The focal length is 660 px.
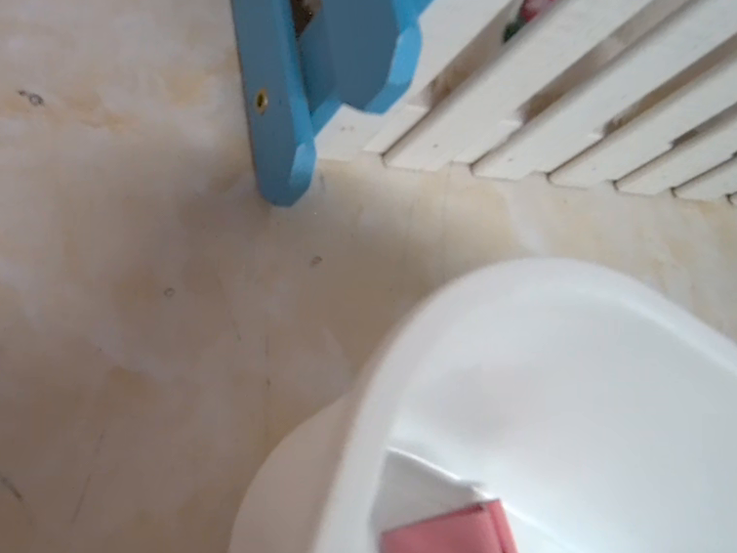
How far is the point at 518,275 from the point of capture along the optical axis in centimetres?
10.5

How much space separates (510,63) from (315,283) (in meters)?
0.064

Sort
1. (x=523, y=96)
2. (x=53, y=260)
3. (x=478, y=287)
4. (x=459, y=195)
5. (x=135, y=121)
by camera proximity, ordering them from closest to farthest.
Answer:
(x=478, y=287) < (x=53, y=260) < (x=135, y=121) < (x=523, y=96) < (x=459, y=195)

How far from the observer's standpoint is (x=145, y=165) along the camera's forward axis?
150mm

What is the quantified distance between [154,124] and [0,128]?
37 mm

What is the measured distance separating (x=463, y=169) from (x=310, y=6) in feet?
0.240

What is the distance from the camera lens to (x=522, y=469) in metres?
0.169

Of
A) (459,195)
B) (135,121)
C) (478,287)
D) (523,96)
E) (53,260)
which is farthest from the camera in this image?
(459,195)

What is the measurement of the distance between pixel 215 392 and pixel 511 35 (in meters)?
0.102

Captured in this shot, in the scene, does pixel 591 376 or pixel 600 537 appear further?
pixel 600 537

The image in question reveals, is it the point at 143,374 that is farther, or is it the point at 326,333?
the point at 326,333

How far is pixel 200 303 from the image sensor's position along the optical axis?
146mm

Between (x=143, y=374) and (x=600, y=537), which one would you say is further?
(x=600, y=537)

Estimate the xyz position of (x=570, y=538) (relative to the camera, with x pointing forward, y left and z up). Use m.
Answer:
(0.181, -0.049, -0.063)

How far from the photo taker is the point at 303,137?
15.3 centimetres

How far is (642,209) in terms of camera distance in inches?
10.20

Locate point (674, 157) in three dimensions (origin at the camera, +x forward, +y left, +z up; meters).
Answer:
(0.240, -0.091, 0.033)

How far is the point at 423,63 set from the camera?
15.6 cm

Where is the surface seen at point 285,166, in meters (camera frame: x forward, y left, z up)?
(0.155, 0.020, 0.024)

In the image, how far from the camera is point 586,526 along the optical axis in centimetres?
18.0

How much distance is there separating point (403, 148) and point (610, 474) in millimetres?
91

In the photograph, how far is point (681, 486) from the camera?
16.4 centimetres

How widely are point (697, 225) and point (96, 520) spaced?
23.7cm
